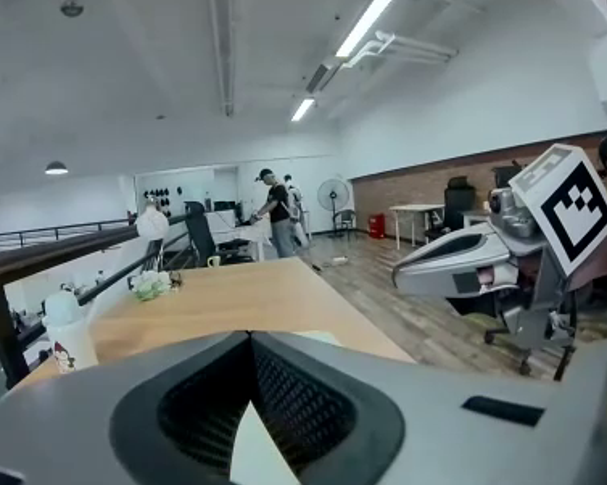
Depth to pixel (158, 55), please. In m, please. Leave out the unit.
2.58

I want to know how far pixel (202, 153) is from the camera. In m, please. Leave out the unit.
4.89

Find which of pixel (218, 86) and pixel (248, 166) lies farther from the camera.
pixel (248, 166)

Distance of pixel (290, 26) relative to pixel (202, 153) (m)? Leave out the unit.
3.32

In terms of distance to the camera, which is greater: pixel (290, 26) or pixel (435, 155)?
pixel (435, 155)

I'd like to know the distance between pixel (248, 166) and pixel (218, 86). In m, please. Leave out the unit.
1.96

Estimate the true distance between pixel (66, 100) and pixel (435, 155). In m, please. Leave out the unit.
6.69

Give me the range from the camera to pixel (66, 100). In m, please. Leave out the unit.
2.70

